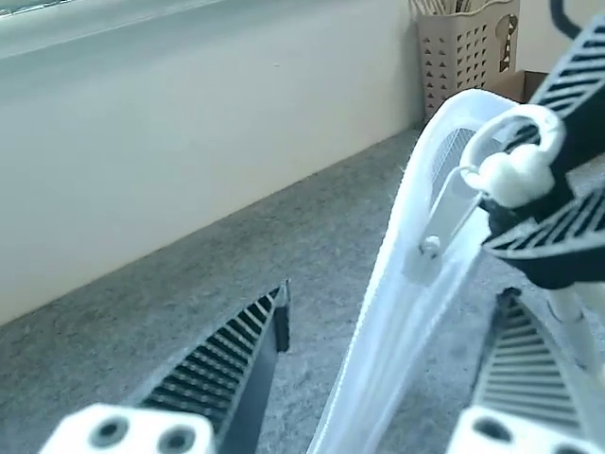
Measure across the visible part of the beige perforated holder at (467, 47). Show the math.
Physical size: about 12.6 cm
Opposite edges: (421, 63), (516, 55)
Size in pixels = sqrt((516 - 421)^2 + (63 - 55)^2) = 95 px
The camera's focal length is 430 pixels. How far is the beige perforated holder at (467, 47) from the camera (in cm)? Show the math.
Distance from the camera = focal length * physical size / size in pixels = 430 * 12.6 / 95 = 57.0 cm
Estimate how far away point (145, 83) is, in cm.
41.7
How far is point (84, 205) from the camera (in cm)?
42.5
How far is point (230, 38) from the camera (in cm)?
44.6
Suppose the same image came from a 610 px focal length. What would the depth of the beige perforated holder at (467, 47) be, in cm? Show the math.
Distance from the camera = focal length * physical size / size in pixels = 610 * 12.6 / 95 = 80.9 cm
